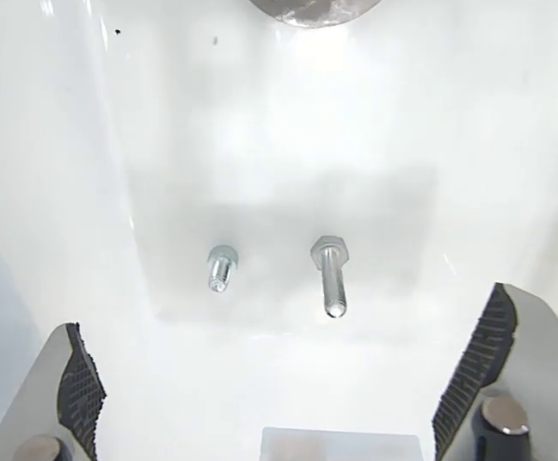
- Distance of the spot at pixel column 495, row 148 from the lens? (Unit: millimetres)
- Around 149 millimetres.
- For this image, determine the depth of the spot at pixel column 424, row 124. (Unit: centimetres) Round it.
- Around 15 centimetres.
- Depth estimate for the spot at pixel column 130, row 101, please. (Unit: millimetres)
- Around 149 millimetres.
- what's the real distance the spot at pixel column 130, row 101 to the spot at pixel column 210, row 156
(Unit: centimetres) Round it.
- Around 3 centimetres.
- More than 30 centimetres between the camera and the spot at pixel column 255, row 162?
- No.
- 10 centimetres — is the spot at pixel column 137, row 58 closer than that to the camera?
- No.
